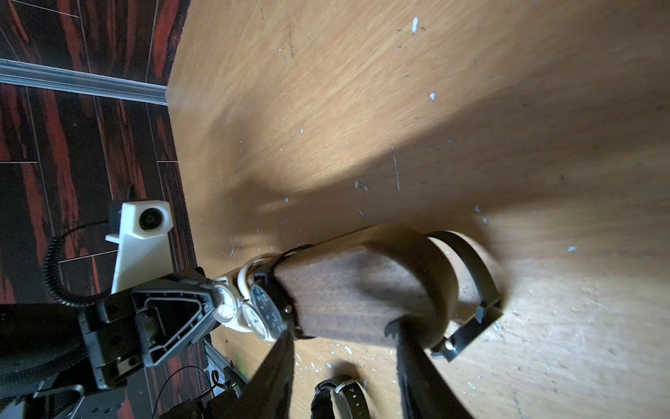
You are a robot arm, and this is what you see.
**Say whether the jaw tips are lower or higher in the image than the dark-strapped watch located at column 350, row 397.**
higher

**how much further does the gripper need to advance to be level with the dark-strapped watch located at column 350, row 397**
2.5 inches

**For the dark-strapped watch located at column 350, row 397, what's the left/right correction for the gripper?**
0.4 inches to the right

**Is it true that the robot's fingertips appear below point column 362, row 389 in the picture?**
no

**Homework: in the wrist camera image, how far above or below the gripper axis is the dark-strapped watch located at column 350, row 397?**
6.5 inches down

